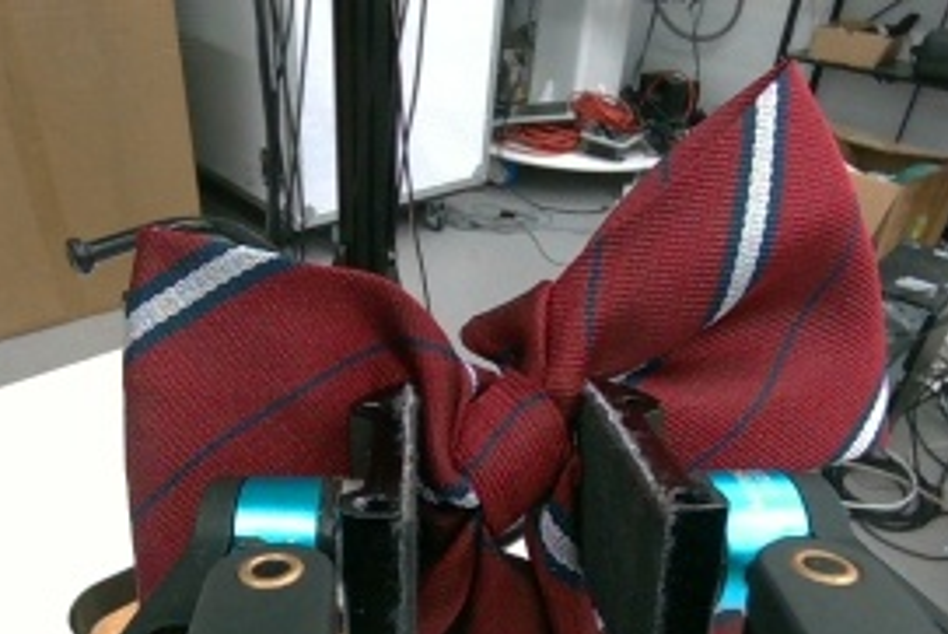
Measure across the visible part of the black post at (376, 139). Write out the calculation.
Physical size ≈ 9.6 cm
Edges: (339, 140), (398, 139)
Size in the image = sqrt((398 - 339)^2 + (140 - 139)^2) = 59 px
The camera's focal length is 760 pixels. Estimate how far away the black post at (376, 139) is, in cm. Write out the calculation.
Depth = focal length * physical size / size in the image = 760 * 9.6 / 59 = 123.7 cm
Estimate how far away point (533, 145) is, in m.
2.635
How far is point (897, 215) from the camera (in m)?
2.002
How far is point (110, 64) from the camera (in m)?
1.663
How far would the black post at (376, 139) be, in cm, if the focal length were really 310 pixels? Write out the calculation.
Depth = focal length * physical size / size in the image = 310 * 9.6 / 59 = 50.4 cm
